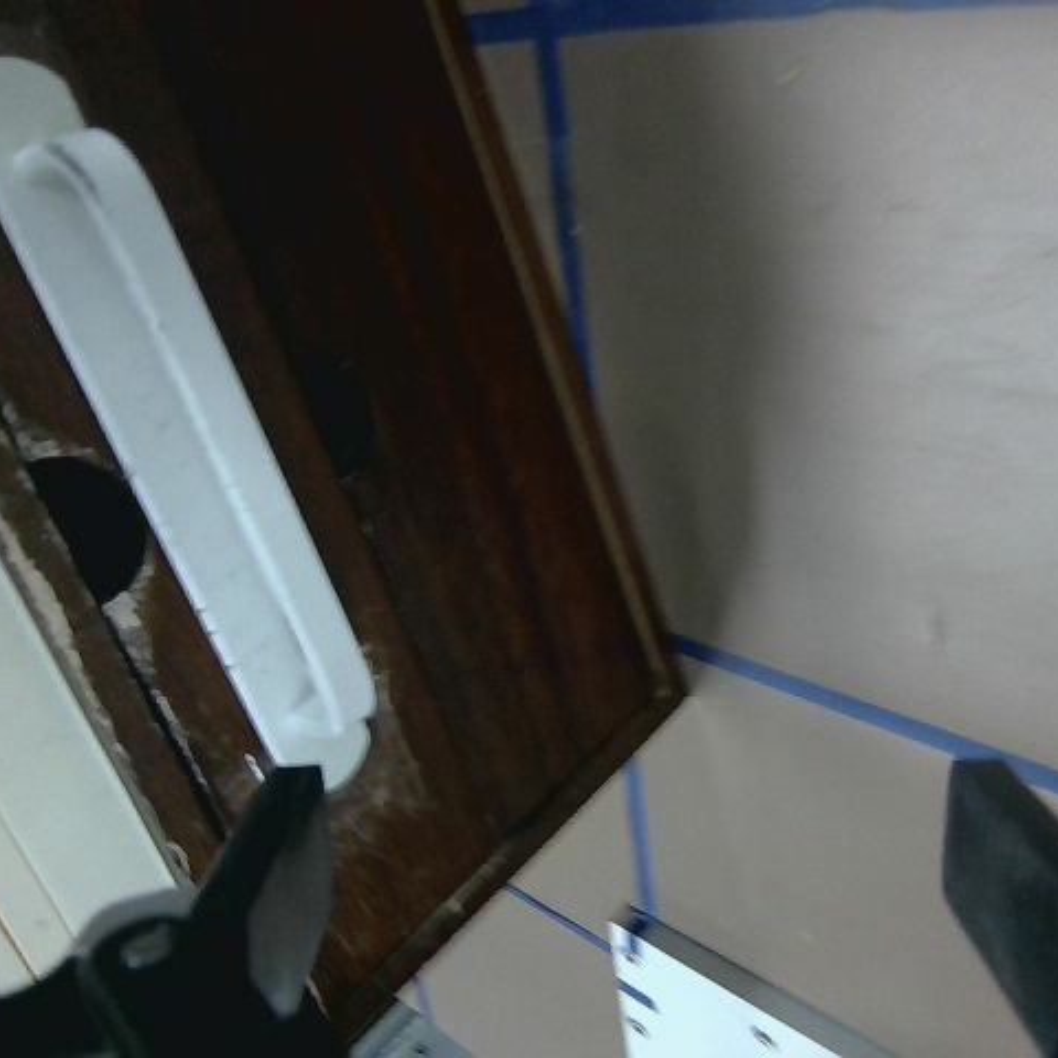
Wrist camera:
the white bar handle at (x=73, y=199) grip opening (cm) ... 4
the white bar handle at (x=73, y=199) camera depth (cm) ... 23
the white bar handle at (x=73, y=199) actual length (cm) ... 20
